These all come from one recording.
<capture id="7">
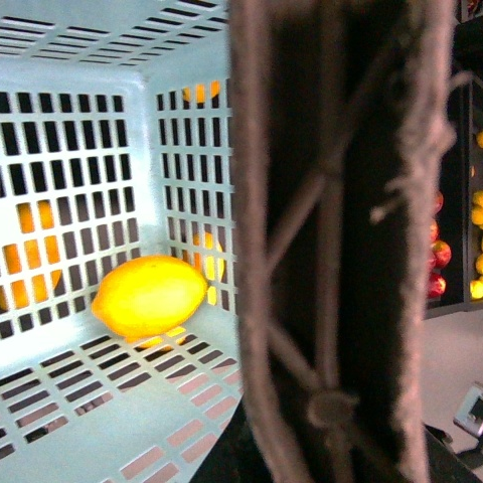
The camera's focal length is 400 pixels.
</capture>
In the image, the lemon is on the left.
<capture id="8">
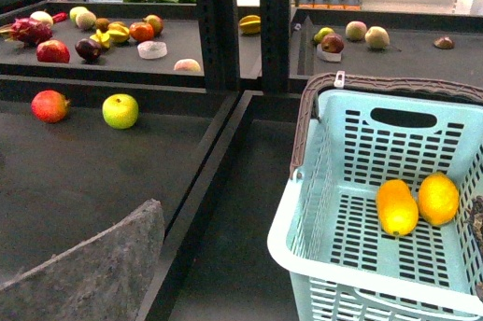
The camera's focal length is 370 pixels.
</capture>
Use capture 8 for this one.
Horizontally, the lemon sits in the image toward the right.
